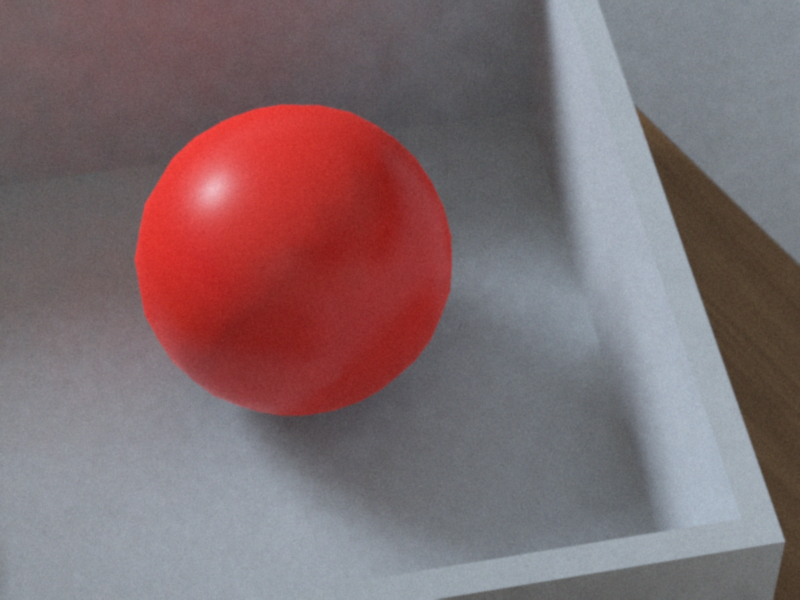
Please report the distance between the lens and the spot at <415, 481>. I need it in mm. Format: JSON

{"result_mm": 595}

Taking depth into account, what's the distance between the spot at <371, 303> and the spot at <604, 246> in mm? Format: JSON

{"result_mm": 68}

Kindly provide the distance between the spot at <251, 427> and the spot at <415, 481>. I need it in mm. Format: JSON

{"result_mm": 43}

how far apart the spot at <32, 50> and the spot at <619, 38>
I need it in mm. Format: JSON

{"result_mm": 1209}

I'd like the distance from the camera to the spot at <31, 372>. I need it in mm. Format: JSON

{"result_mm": 617}

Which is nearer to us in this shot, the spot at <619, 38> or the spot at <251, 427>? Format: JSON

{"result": "spot at <251, 427>"}

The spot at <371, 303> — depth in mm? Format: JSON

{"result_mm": 561}

